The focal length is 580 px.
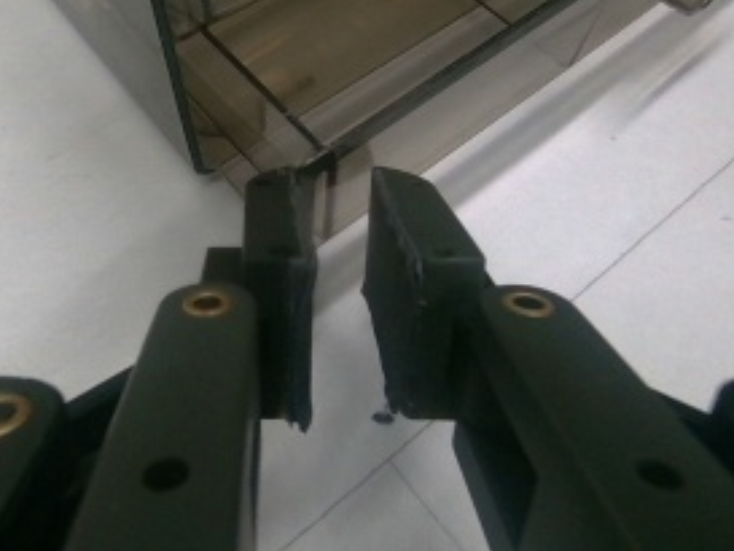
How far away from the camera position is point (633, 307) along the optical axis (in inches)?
5.01

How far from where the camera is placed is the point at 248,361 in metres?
0.061

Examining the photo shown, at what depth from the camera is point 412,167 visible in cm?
11.8

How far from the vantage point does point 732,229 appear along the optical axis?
0.454 ft

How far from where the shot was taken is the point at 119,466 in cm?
4.7

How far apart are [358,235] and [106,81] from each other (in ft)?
0.240

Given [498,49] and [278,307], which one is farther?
[498,49]

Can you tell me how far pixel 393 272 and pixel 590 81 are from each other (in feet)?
0.318

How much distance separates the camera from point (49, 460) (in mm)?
53

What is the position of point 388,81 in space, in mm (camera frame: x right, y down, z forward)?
(5, -45, 136)

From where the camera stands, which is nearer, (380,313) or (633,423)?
(633,423)

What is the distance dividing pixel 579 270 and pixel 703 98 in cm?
6.1

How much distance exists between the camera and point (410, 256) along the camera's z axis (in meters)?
0.077

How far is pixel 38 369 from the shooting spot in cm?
10.4

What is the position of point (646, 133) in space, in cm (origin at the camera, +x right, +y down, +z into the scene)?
(6.5, -3.4, 14.6)

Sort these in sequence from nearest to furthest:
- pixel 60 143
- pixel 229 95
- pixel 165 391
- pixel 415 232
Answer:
pixel 165 391 → pixel 415 232 → pixel 229 95 → pixel 60 143

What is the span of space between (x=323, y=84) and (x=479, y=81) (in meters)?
0.040

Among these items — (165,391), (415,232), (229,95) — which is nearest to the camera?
(165,391)

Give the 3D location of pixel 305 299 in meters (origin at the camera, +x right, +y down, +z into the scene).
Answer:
(-0.008, 0.003, 0.076)

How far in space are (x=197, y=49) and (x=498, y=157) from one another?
0.073 meters

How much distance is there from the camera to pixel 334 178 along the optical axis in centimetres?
9.7

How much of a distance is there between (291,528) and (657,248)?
0.096 metres

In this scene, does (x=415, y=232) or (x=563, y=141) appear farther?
(x=563, y=141)
